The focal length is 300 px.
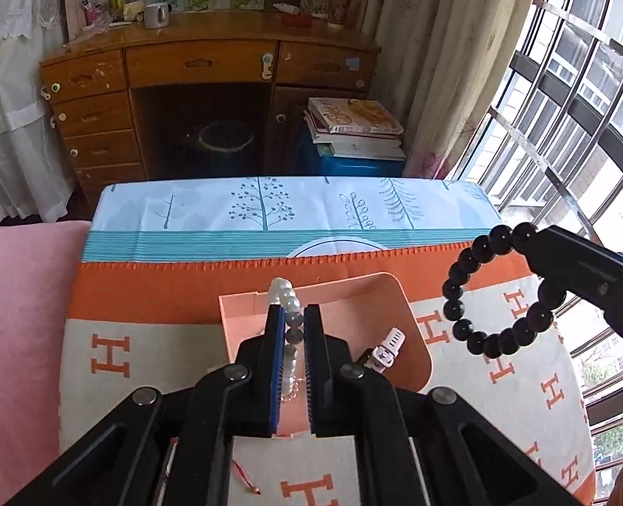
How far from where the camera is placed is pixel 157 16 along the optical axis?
2.195 feet

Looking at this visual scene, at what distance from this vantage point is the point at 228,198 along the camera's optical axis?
0.40 m

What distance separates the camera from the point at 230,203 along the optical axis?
391mm

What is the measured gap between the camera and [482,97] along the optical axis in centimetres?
52.6

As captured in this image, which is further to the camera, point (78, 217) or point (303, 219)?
point (78, 217)

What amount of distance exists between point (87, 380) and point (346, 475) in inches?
10.61

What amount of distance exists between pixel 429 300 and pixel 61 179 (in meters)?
1.44

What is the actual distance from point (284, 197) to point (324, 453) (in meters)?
0.32

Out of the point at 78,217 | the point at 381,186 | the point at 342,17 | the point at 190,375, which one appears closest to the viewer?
the point at 190,375

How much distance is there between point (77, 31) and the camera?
66.7cm

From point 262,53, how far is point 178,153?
62.8cm

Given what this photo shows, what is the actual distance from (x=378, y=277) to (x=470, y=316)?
0.15 meters

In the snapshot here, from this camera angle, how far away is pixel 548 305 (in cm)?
10.1

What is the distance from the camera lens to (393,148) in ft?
2.75

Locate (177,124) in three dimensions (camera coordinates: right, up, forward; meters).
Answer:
(-0.574, 0.547, 1.107)

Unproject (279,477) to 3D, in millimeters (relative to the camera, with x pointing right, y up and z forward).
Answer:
(-25, -205, 215)

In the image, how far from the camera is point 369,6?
0.84 metres

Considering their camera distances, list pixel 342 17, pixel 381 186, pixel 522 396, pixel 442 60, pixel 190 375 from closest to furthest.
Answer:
1. pixel 190 375
2. pixel 522 396
3. pixel 381 186
4. pixel 442 60
5. pixel 342 17

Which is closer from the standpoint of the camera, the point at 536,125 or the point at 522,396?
the point at 522,396

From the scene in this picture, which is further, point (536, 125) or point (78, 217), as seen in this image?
point (78, 217)

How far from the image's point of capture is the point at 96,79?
26.43 inches

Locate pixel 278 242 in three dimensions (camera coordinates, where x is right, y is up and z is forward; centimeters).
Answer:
(-4.1, 1.3, 36.7)

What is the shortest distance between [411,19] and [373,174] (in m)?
0.53
